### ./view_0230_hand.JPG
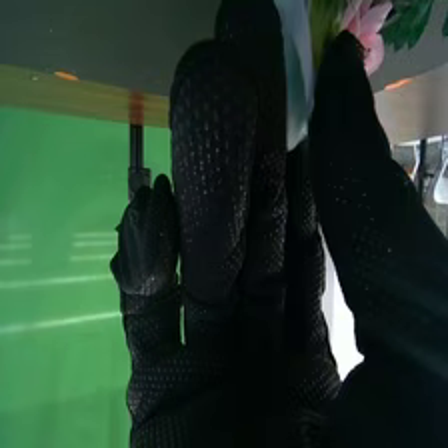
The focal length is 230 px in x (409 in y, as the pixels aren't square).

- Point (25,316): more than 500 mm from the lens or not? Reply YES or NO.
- YES.
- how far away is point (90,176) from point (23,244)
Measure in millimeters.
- 318 mm.
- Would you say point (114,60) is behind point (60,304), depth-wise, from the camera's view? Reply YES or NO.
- NO.
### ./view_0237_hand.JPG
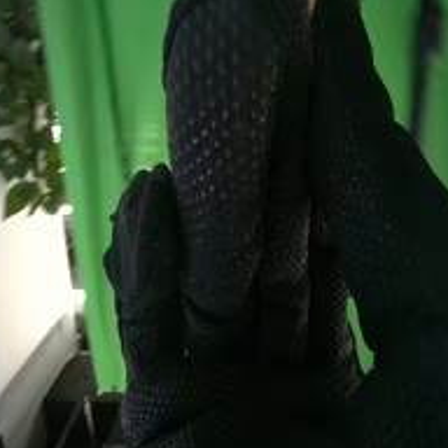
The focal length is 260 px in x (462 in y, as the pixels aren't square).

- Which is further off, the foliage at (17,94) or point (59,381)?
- Point (59,381).
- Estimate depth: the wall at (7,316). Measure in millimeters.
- 2720 mm.
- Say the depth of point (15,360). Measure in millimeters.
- 2811 mm.
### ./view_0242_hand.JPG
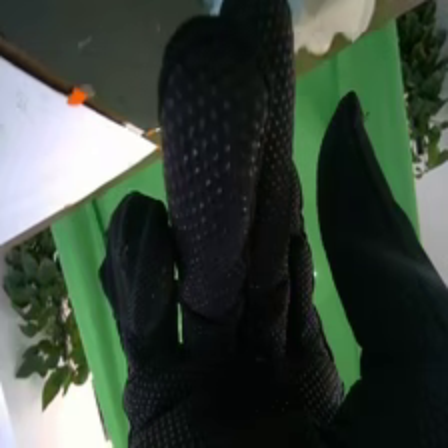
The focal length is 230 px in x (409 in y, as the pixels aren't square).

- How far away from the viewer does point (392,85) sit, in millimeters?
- 1098 mm.
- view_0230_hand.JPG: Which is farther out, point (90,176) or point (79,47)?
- Point (90,176).
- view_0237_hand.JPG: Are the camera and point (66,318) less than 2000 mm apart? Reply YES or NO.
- NO.
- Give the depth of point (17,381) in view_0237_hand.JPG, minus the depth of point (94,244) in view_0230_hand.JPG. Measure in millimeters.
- 1741 mm.
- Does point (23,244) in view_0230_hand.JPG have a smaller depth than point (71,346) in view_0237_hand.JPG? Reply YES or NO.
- YES.
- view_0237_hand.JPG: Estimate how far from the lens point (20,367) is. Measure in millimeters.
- 2861 mm.
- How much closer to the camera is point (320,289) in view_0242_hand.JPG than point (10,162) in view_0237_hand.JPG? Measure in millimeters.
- 1316 mm.
